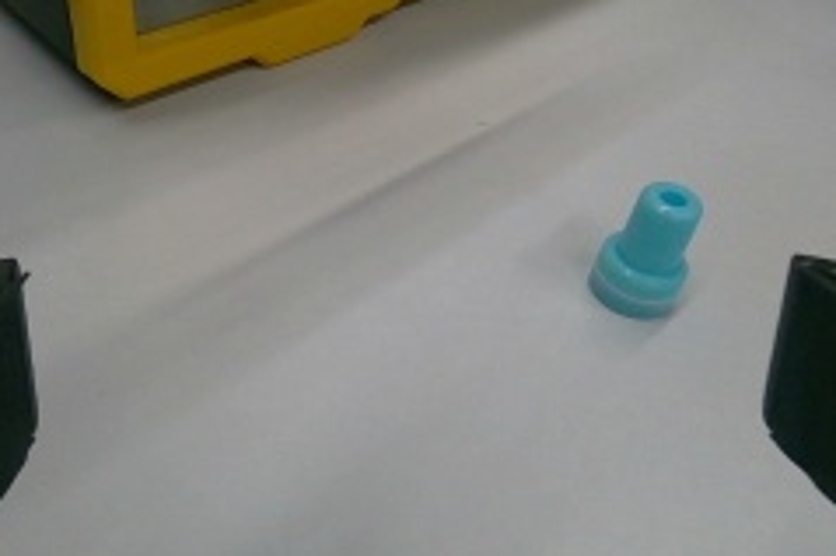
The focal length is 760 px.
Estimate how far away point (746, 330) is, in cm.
22.6
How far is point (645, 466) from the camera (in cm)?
18.8
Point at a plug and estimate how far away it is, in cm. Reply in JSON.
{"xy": [645, 253], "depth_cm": 21.9}
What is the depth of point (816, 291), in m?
0.080
